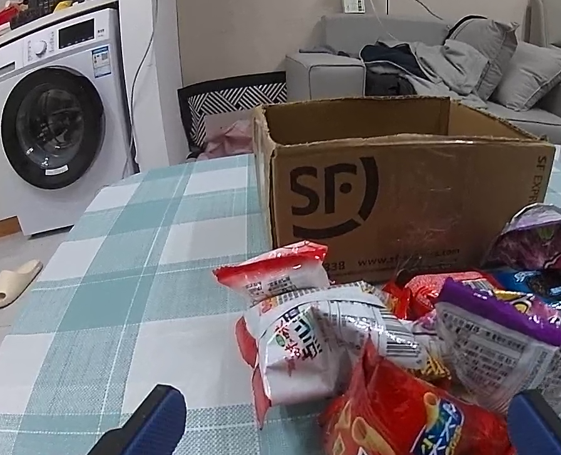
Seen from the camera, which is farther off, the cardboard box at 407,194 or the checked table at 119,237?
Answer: Farther: the checked table
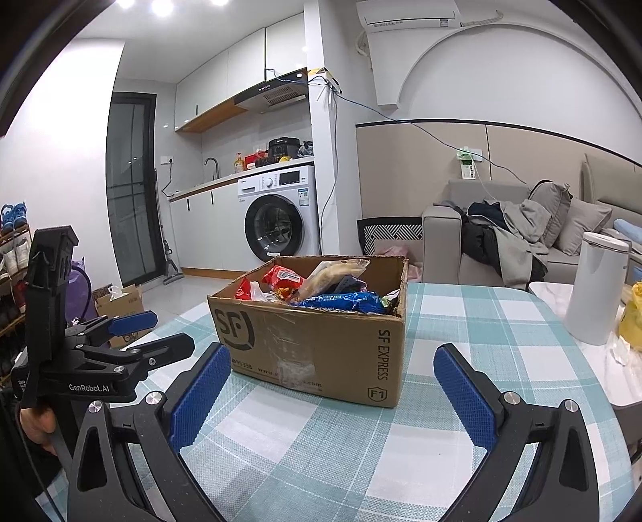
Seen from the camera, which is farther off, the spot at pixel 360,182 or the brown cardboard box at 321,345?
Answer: Farther: the spot at pixel 360,182
